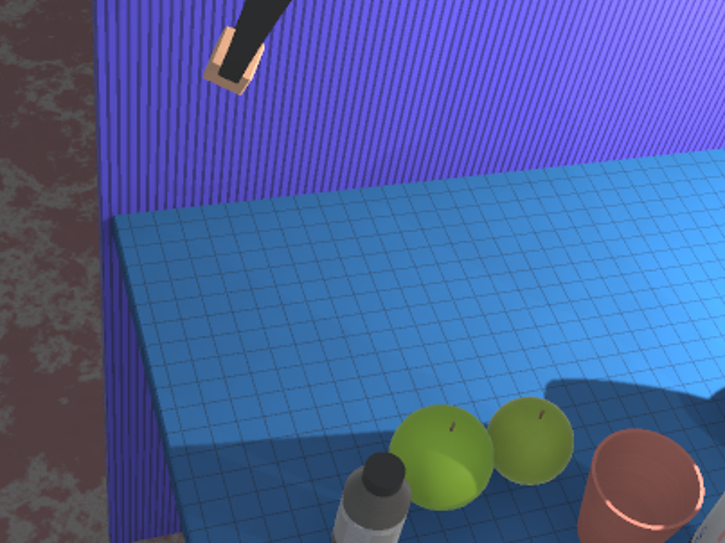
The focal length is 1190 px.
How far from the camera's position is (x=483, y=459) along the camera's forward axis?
91.9 cm

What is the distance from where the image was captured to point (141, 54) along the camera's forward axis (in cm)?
98.6

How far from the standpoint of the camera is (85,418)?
67.32 inches

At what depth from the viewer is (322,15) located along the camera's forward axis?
1009mm

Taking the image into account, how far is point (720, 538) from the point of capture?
87.1cm

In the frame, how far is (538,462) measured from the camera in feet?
3.093
